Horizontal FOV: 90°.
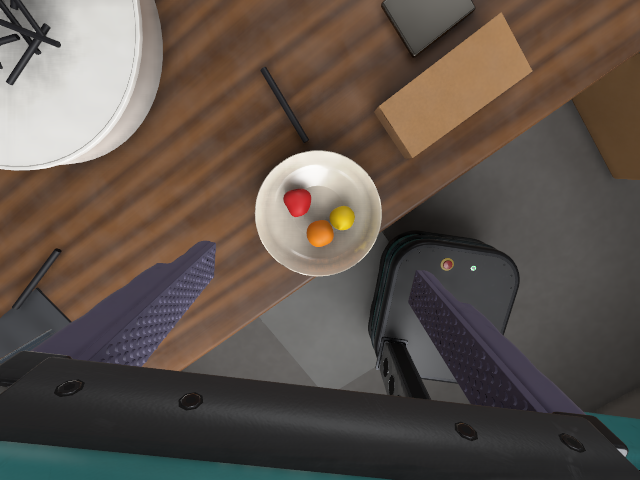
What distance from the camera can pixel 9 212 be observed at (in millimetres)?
615

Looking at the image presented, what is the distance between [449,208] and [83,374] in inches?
57.22

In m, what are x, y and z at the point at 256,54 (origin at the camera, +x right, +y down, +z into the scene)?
(-0.109, -0.318, 0.544)

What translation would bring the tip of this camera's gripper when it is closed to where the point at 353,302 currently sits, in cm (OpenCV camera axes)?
(15.9, 26.9, 126.7)

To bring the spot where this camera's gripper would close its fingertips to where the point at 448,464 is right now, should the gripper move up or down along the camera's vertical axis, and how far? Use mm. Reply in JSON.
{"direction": "down", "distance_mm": 21}

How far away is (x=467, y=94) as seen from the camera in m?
0.50

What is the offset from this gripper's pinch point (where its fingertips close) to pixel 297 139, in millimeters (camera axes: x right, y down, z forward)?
(-38, -204, 368)

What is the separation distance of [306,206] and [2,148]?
1.603 ft

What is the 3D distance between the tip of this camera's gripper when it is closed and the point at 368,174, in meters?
0.42

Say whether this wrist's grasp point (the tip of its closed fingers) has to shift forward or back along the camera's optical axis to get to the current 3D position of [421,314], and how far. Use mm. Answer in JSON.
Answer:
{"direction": "back", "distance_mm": 19}

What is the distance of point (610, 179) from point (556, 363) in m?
0.88

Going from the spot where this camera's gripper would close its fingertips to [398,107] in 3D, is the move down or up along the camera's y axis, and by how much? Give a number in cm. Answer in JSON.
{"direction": "up", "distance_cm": 23.4}

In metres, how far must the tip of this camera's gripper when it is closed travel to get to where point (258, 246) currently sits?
0.43

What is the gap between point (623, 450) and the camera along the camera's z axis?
83mm

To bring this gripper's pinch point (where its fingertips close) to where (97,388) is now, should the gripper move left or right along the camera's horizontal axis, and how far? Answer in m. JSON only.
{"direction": "left", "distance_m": 0.042}

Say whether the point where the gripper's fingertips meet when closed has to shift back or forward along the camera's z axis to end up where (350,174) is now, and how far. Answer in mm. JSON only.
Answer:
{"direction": "forward", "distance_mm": 358}

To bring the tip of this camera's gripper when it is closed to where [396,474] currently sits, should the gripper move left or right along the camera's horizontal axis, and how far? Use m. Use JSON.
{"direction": "right", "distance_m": 0.017}

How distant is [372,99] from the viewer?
557 mm

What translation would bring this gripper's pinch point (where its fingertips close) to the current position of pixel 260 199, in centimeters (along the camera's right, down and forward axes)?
(-10.0, -9.2, 34.5)

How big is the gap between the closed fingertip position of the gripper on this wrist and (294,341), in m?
1.40
